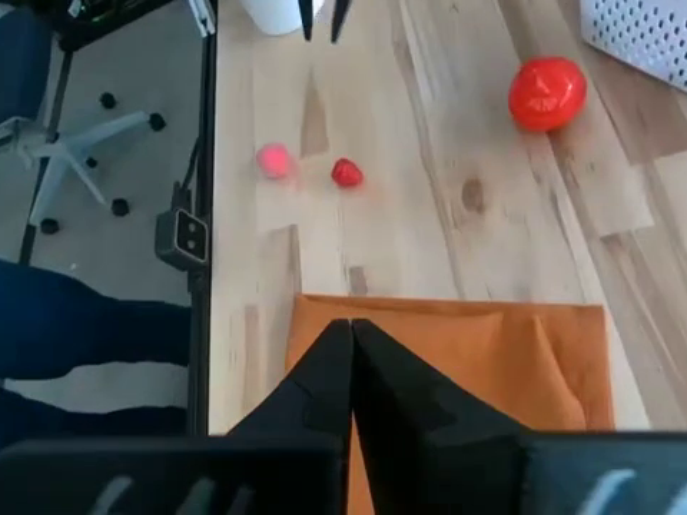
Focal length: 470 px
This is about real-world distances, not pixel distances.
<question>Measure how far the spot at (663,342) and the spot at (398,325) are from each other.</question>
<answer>167 millimetres.</answer>
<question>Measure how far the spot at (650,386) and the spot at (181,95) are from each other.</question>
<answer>2023 millimetres.</answer>
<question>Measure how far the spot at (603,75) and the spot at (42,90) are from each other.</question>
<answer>1655 millimetres.</answer>
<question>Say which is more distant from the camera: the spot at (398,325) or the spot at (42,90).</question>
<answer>The spot at (42,90).</answer>
